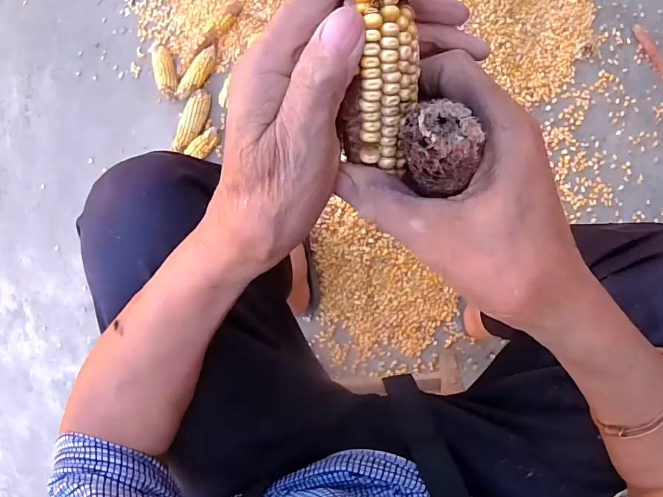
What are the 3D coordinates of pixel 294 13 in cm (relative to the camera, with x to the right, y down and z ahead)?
(-1.6, -8.8, 15.7)

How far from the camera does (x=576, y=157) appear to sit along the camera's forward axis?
2.225 ft

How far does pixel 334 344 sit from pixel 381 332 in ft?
0.277

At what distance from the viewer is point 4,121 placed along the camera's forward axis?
842mm

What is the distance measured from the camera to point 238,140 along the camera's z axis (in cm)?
16.5

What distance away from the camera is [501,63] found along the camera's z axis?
0.664 m

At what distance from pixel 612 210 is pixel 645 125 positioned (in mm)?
172

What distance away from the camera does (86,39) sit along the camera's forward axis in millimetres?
797

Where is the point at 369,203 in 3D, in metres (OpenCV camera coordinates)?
(0.015, -0.018, 0.187)

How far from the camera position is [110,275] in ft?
0.931

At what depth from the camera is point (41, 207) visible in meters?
0.850

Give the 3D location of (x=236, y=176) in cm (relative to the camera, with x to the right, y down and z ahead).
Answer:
(-3.7, -2.8, 17.5)

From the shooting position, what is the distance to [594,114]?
66.6 cm

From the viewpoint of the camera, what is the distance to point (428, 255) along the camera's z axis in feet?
0.596
